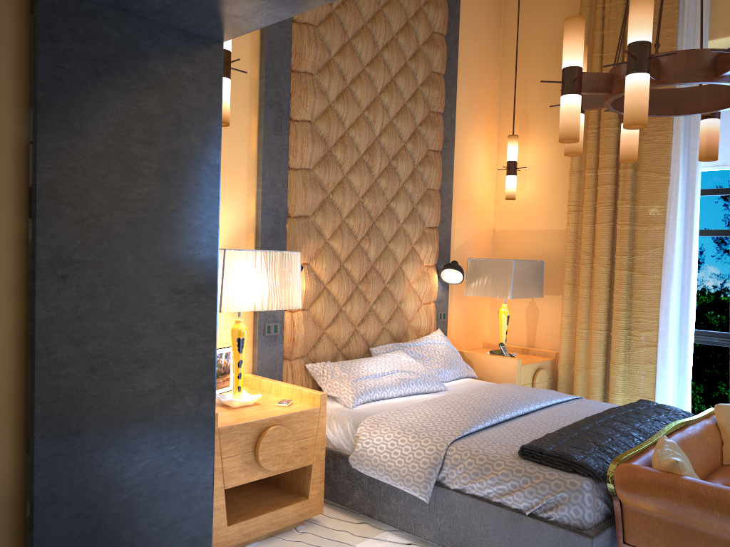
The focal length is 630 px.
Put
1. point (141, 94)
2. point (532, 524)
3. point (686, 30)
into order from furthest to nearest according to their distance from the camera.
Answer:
point (686, 30) → point (532, 524) → point (141, 94)

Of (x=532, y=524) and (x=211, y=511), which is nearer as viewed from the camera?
(x=211, y=511)

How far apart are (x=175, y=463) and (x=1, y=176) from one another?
101cm

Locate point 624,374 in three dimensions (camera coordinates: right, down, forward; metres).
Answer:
(1.92, 0.65, 4.67)

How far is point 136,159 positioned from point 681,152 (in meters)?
3.87

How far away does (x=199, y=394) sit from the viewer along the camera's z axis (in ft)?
6.90

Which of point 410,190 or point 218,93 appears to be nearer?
point 218,93

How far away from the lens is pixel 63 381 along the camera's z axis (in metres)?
1.78

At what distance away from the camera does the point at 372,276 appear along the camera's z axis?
438 centimetres

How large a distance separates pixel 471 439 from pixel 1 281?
218 cm

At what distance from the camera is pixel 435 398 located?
3735 mm

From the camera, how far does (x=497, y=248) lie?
221 inches

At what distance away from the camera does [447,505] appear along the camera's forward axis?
117 inches

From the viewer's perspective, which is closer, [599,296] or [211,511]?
[211,511]

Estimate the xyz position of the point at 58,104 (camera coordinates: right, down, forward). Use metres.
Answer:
(-0.84, -0.50, 1.73)

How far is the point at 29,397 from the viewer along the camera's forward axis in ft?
5.69

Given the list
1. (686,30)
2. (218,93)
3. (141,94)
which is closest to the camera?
(141,94)

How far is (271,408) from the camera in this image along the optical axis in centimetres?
320

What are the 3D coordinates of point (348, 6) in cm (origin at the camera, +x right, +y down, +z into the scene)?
(-10, -181, 408)

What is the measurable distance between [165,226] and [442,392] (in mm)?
2653

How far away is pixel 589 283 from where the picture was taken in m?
4.82

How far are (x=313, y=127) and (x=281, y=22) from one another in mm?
626

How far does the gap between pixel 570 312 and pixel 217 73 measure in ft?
12.0
